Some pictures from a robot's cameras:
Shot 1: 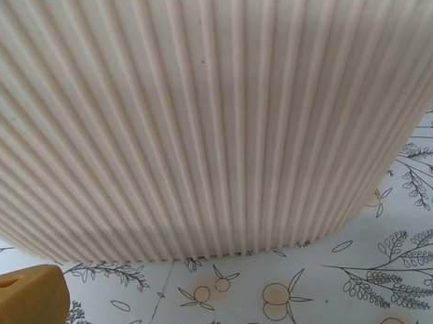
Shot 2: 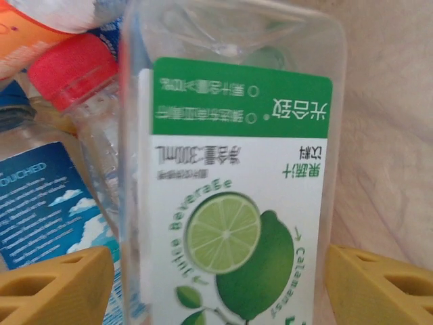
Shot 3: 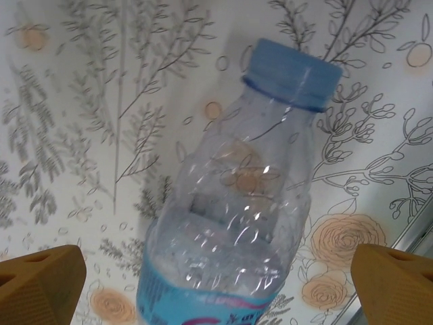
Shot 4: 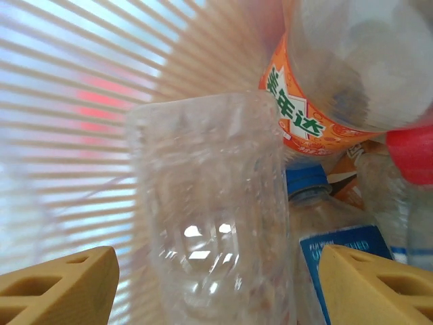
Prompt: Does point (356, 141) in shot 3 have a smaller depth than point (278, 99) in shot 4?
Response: No

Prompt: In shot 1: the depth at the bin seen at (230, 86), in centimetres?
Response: 8.2

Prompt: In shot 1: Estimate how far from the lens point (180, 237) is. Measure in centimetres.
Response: 14.3

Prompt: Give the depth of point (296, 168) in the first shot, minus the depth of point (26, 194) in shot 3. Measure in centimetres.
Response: -6.8

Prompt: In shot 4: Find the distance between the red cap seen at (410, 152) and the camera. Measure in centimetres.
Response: 9.1

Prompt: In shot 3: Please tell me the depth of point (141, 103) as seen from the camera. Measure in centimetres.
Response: 13.7

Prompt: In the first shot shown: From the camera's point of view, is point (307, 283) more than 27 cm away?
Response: No

